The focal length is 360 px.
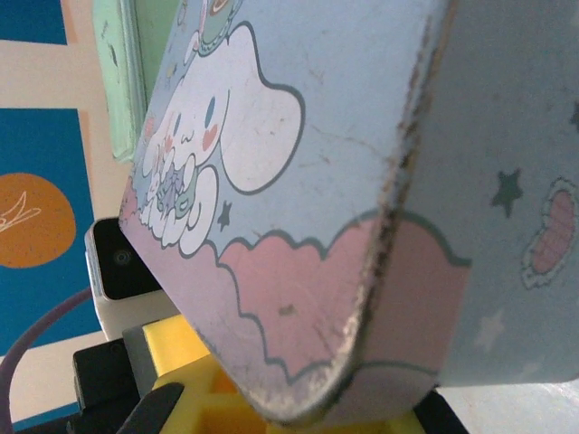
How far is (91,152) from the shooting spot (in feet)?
2.094

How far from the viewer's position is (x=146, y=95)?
0.954 feet

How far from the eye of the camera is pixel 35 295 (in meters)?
0.614

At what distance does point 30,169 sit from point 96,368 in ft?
1.931

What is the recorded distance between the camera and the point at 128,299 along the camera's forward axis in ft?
0.580

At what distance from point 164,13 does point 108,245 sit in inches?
8.34

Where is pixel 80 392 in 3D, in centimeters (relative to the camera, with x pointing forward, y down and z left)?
(14.5, 7.3, 8.5)

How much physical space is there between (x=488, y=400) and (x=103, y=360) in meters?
0.163

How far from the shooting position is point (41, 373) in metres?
0.623

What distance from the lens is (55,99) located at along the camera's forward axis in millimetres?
607

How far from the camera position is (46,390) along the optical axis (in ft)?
2.059

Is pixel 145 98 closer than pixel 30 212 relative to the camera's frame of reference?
Yes

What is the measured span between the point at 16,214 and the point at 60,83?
0.775ft

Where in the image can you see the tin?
[317, 182]

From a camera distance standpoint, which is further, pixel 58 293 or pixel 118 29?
pixel 58 293

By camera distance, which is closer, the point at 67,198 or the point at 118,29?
the point at 118,29

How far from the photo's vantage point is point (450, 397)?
0.159 m

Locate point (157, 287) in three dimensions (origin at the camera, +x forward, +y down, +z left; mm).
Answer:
(185, 37, 68)
